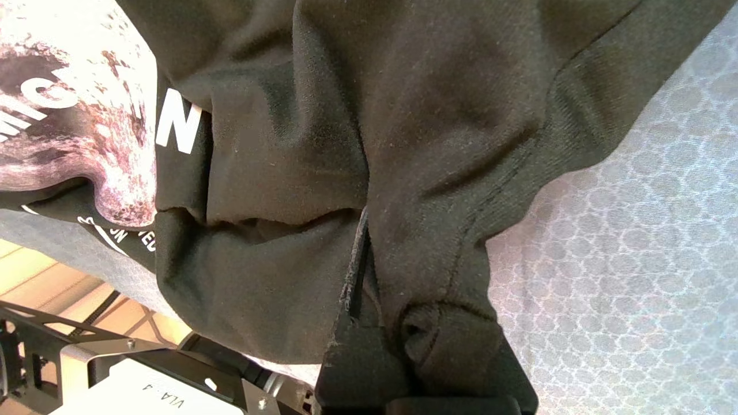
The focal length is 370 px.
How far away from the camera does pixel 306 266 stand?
14.5 cm

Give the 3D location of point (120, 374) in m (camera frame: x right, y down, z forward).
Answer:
(-0.305, 0.202, 0.446)

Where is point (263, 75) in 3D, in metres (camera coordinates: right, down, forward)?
(-0.036, -0.044, 0.123)

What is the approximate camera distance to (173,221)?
0.16 metres

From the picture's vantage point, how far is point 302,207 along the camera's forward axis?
0.441 feet

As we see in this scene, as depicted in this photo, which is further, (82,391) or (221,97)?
(82,391)

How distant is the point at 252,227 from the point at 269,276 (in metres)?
0.02

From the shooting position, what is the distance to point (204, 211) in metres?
0.16

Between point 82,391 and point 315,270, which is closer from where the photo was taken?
point 315,270

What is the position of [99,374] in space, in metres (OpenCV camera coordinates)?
(-0.338, 0.206, 0.456)

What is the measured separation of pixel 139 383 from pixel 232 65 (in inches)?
18.24

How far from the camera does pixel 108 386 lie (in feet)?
1.42

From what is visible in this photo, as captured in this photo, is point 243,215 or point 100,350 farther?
point 100,350

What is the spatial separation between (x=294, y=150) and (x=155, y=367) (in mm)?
470

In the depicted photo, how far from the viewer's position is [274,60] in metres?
0.12

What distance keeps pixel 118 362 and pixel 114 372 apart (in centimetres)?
1.8

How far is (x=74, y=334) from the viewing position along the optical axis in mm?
523

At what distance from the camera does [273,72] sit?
122mm

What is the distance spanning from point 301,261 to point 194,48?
8.5cm

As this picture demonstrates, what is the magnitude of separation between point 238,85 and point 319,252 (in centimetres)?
6.5

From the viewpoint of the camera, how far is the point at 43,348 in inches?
19.73
